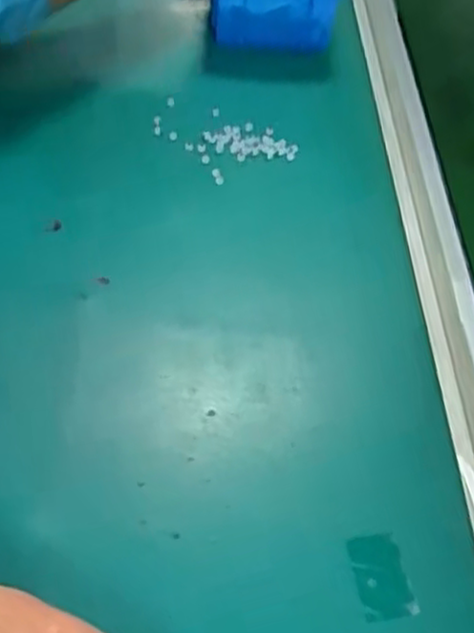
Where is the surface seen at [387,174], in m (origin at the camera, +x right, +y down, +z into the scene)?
(0.097, -0.091, 0.492)

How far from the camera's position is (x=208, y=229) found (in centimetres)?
46.2

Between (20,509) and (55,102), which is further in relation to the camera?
(55,102)

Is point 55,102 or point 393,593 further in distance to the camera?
point 55,102

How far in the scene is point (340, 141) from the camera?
20.07 inches

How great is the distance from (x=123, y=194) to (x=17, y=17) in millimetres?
133

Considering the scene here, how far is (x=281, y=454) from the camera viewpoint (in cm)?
36.6

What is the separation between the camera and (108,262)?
16.77 inches

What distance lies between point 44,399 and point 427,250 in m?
0.25

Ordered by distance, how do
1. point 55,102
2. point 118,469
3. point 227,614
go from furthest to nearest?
point 55,102 > point 118,469 > point 227,614

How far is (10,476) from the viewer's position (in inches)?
13.71

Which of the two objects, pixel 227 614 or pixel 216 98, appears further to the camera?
pixel 216 98

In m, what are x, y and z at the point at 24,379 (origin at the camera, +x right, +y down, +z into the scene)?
(-0.113, 0.033, 0.385)

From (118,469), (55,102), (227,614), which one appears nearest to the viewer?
(227,614)

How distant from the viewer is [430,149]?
532 millimetres

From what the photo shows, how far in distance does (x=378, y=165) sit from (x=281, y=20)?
146 mm

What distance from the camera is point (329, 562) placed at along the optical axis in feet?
1.09

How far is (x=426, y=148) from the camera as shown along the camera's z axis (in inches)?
20.85

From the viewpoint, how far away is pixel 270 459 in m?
0.36

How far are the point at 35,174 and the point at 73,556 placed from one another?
0.24 metres

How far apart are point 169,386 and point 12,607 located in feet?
0.52

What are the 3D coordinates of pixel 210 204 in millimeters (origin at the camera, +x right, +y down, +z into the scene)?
(-17, -70, 473)

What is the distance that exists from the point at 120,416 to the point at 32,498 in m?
0.06
